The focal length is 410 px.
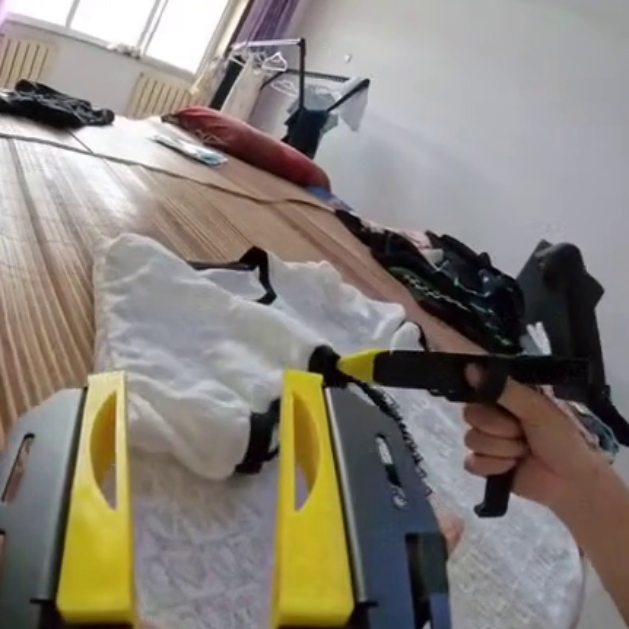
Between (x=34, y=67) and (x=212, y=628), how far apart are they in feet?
17.790

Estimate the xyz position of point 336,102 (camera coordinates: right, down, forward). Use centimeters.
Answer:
(31.2, -213.8, 399.0)

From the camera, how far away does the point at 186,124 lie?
6.356 feet

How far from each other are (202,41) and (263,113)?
1.651 m

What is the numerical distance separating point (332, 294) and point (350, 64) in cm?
494.2

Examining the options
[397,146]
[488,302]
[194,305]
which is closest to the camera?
[194,305]

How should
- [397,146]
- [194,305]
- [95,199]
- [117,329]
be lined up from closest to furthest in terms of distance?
1. [117,329]
2. [194,305]
3. [95,199]
4. [397,146]

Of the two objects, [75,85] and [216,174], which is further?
[75,85]

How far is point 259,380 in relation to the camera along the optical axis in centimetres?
41.4

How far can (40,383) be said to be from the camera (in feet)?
0.945

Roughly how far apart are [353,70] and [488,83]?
1.658 meters

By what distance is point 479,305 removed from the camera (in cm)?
135.8

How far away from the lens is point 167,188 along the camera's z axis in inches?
38.31

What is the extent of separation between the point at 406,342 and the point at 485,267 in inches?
34.68

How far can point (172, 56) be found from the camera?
4.756 meters

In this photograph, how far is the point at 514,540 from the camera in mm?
488

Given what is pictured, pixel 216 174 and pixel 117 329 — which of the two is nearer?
pixel 117 329

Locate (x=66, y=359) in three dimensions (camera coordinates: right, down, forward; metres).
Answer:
(-0.227, 0.038, 0.330)

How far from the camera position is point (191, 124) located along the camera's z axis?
191.8 centimetres

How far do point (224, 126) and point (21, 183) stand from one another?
1.448 m

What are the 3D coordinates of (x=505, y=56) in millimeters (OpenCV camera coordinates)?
(2060, -2583, 3625)

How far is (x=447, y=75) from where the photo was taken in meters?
3.996

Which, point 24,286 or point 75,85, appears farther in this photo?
point 75,85
